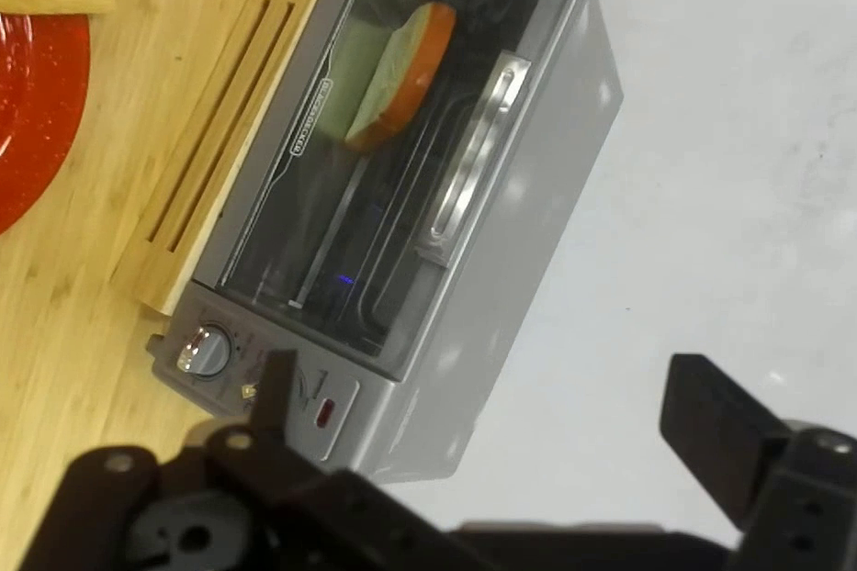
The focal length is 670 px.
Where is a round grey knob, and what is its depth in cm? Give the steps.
Position in the image: (203, 358)
Opposite edges: (195, 374), (219, 328)
Apparent size = √((219 − 195)² + (374 − 328)²) = 52 px
Physical size ≈ 3.9 cm
Depth = focal length × physical size / apparent size = 670 × 3.9 / 52 = 50.2 cm
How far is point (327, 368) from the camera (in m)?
0.456
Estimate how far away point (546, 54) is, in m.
0.443
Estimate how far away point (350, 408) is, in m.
0.452
